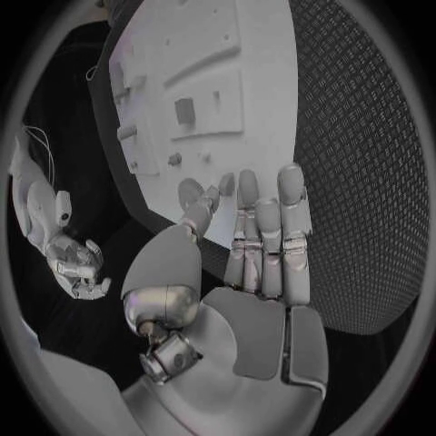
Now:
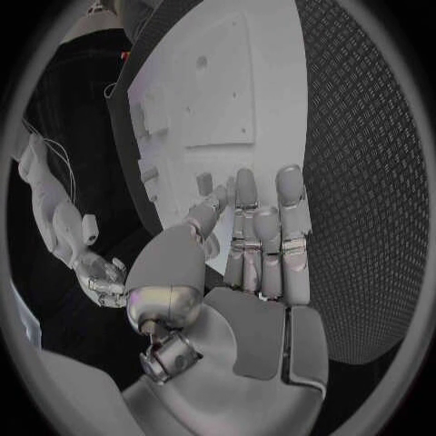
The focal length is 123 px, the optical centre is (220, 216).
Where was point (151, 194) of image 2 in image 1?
[130, 160]
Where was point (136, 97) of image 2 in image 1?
[116, 60]
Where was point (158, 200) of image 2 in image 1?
[138, 166]
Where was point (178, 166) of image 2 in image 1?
[157, 113]
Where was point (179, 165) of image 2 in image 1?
[158, 111]
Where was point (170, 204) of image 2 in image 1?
[150, 166]
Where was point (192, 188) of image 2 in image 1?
[171, 132]
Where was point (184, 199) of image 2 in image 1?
[164, 151]
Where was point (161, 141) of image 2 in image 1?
[140, 94]
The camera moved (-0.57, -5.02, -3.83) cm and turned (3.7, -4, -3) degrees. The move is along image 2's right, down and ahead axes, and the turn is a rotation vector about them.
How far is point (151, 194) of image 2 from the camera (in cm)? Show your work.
Match in image 1: (130, 160)
Lens distortion: too large to triangulate
Depth by eye ≈ 29.8 cm
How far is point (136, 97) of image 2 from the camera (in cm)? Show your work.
Match in image 1: (116, 60)
Lens distortion: too large to triangulate
Depth by eye ≈ 17.8 cm
